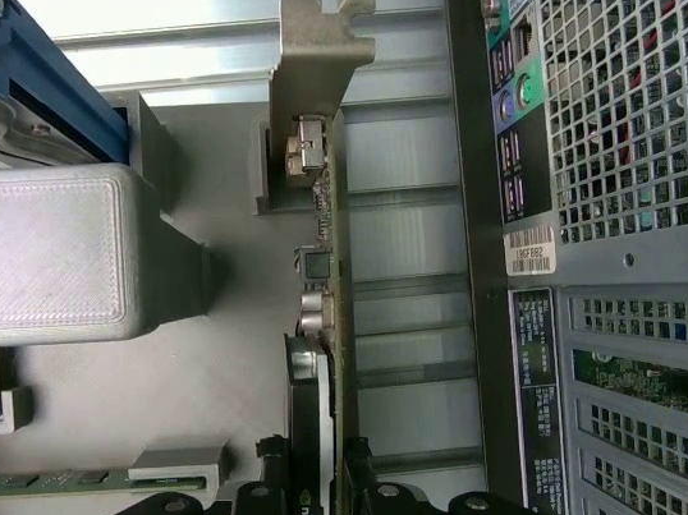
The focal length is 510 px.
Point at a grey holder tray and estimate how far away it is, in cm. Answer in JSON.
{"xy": [205, 371], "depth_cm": 22.3}
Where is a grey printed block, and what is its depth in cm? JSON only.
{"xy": [50, 251], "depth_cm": 7.9}
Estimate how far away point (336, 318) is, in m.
0.148
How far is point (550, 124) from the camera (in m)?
0.168
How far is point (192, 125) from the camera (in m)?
0.221
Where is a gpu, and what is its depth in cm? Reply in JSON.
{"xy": [328, 308], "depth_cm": 15.2}
